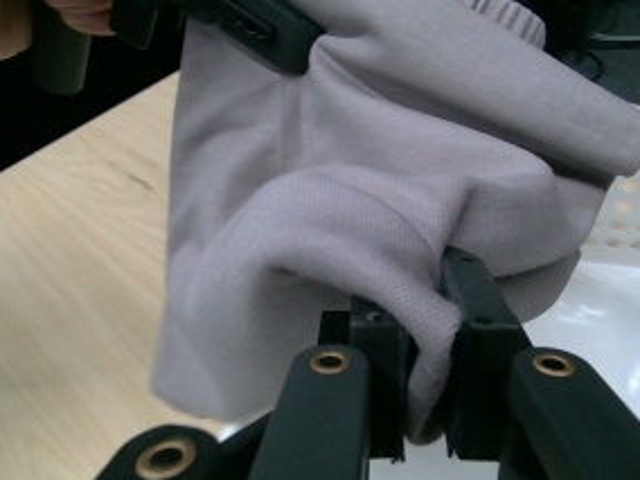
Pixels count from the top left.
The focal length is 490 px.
> Can you tell how far the pale wooden bench at column 23, row 271 is from the camera in cm? Number only.
46
> Can you tell how far the spot at pixel column 240, row 28 is from the camera in cm? Number only.
20
> Can you tell how far the spot at pixel column 32, row 217 is from the camera in cm? Number only.
52
